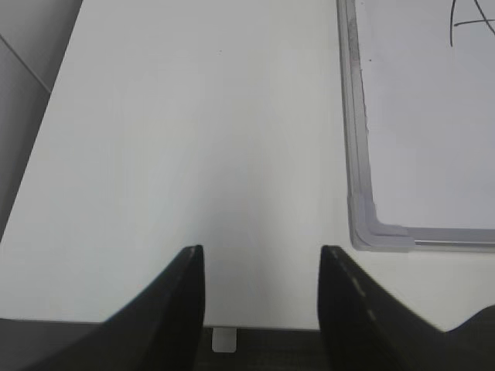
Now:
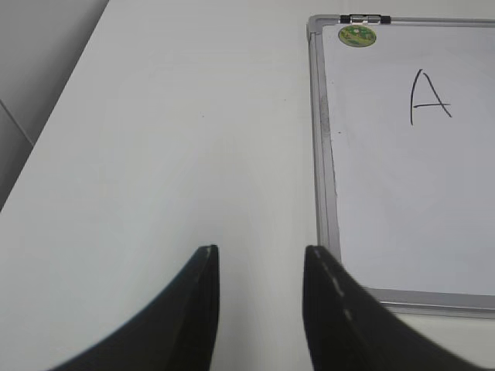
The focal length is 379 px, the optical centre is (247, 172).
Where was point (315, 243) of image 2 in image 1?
[345, 182]
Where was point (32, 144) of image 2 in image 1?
[48, 90]
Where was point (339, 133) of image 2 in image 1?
[370, 61]
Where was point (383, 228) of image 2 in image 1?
[417, 163]
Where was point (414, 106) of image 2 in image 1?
[454, 24]
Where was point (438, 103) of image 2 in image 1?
[482, 19]
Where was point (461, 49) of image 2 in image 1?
out of view
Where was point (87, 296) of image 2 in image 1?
[121, 242]
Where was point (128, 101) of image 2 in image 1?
[139, 38]
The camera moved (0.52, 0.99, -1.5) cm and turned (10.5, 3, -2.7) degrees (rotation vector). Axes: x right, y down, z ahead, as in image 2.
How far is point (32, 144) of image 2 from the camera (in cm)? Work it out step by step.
In image 1: (48, 90)
Lens distortion: small
Corrected for the turn = (48, 90) rotated by (-10.5, -3, 2.7) degrees = (30, 150)
Shift in y = 150 - 144 = 6 px, too small to triangulate
Depth by eye ~ 52.7 cm
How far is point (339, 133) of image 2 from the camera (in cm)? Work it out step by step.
In image 1: (370, 61)
Lens distortion: small
Corrected for the turn = (370, 61) rotated by (-10.5, -3, 2.7) degrees = (348, 140)
Shift in x = 348 - 339 = 9 px, too small to triangulate
Depth by eye ~ 44.7 cm
